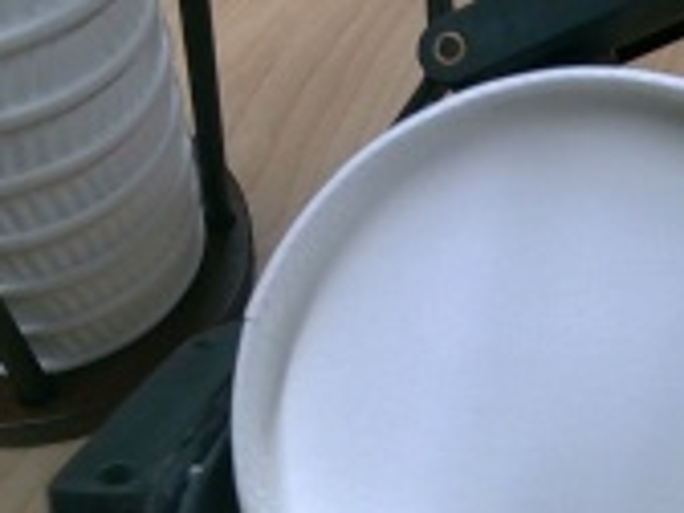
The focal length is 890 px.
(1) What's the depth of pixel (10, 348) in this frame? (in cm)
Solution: It's 19.9 cm away.
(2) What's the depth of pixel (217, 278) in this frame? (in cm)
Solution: It's 24.0 cm away.
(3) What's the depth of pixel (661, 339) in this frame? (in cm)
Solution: It's 7.3 cm away.
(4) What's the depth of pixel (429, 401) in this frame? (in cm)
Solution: It's 7.7 cm away.
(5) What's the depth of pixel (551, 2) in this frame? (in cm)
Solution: It's 12.0 cm away.
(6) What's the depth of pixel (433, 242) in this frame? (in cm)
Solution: It's 7.7 cm away.
